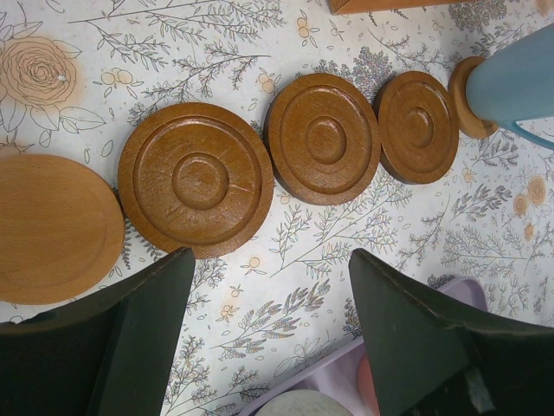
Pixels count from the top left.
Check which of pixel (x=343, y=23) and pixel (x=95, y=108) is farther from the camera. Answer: Pixel (x=343, y=23).
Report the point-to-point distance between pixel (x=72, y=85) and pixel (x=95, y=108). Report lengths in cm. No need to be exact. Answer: About 2 centimetres.
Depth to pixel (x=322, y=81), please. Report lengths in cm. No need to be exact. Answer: About 27 centimetres.
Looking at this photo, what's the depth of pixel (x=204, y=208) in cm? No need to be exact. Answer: About 24 centimetres.
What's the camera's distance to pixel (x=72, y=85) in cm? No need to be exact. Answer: About 21 centimetres.
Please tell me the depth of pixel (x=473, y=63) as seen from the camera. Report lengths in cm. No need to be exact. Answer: About 36 centimetres.
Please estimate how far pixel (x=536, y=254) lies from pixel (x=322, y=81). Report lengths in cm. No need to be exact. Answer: About 37 centimetres.
